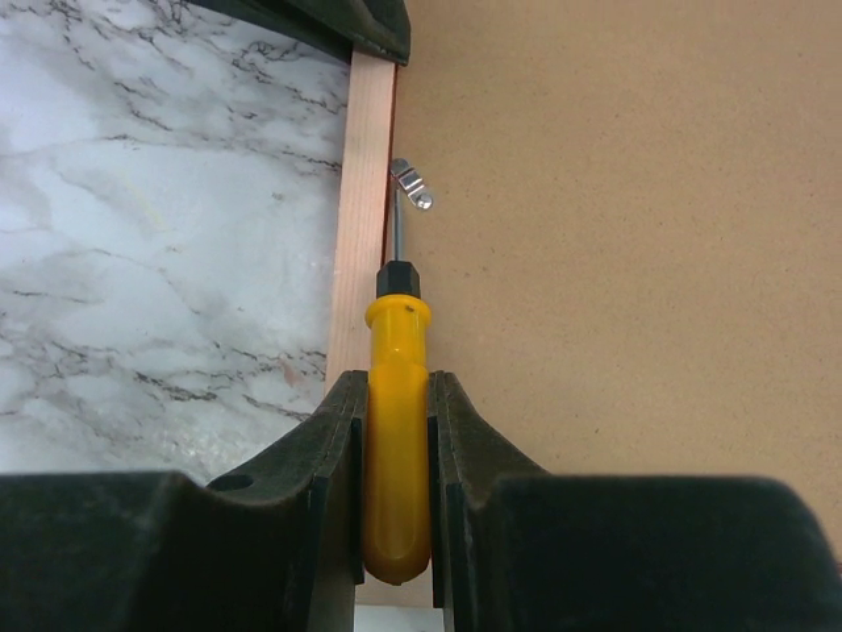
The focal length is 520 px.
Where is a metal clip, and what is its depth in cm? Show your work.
Position in the image: (404, 174)
Edges: (392, 159), (430, 207)
Span in pixels = √((430 - 392)² + (207 - 159)²) = 61 px
Real span ≈ 2.3 cm
Distance = focal length × real span / span in pixels = 520 × 2.3 / 61 = 19.6 cm
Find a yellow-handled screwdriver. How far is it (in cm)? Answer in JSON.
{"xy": [396, 514], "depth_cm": 10.4}
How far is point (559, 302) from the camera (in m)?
0.190
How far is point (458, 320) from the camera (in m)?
0.187
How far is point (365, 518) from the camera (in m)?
0.107
